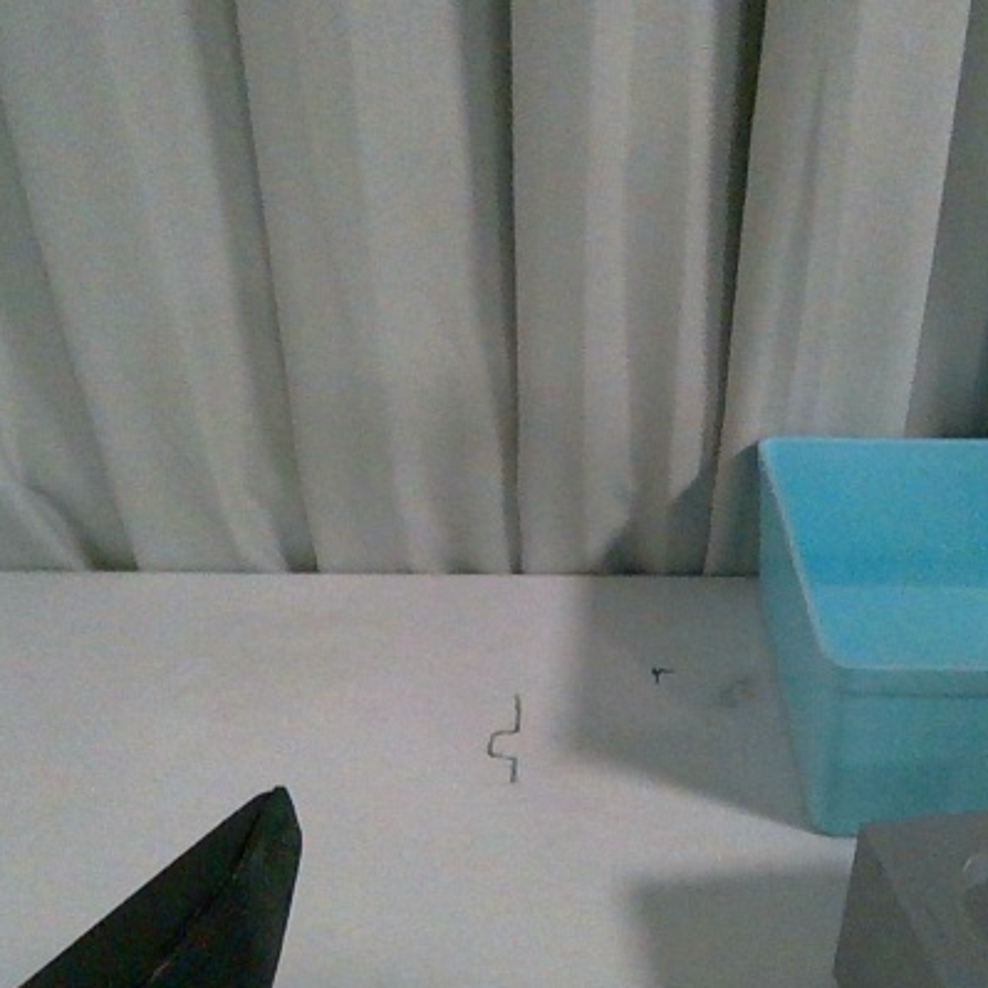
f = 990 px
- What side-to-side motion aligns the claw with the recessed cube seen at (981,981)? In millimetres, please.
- Right: 109 mm
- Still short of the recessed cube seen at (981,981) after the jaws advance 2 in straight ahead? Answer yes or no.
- Yes
